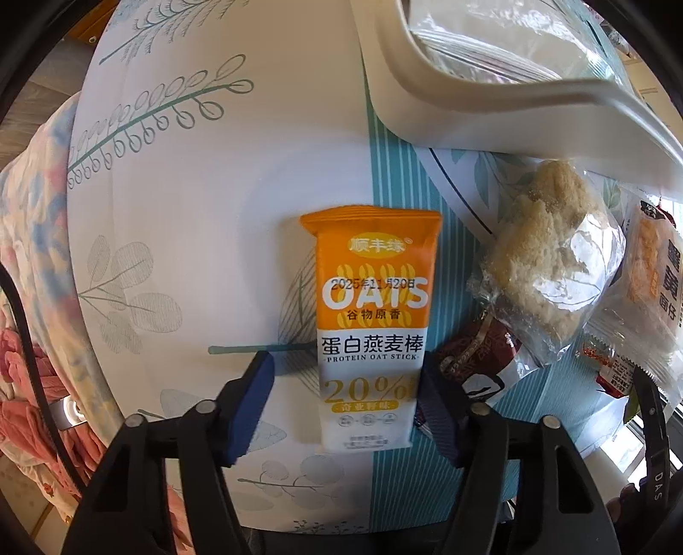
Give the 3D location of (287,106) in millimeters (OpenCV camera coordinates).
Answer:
(-22, -78, 92)

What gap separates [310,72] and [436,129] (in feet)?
0.21

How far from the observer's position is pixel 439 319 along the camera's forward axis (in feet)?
0.38

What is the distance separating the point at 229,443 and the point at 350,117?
0.412 feet

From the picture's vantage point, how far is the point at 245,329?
118 mm

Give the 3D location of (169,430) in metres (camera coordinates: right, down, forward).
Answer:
(-0.055, 0.046, 0.063)

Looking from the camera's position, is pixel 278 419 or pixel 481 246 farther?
pixel 278 419

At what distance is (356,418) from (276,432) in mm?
61

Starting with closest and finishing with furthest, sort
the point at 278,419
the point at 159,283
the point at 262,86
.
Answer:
the point at 262,86 < the point at 159,283 < the point at 278,419

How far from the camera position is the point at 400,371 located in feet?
0.32

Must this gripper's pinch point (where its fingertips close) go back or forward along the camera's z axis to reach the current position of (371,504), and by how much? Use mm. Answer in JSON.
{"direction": "forward", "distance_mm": 25}

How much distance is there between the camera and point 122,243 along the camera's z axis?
0.348 ft

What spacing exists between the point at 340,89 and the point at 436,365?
123 millimetres

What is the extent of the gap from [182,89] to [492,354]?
0.20m

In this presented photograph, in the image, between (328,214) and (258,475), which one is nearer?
(328,214)

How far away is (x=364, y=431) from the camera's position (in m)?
0.11

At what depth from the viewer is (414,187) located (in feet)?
0.33

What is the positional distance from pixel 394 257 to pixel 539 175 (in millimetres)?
72

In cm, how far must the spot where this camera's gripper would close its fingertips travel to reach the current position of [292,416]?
4.4

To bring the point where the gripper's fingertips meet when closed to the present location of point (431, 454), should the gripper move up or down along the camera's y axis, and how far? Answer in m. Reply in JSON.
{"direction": "down", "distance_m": 0.075}

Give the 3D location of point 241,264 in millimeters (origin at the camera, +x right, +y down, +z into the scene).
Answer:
(-43, -11, 110)

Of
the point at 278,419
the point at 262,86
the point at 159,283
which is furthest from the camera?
the point at 278,419

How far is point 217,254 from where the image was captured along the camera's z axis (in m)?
0.11

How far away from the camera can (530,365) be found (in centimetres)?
10.1

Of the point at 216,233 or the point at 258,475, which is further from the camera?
the point at 258,475

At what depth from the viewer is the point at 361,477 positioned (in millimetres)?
146

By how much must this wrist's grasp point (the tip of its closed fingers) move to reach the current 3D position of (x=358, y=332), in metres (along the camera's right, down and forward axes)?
(0.007, -0.019, -0.037)
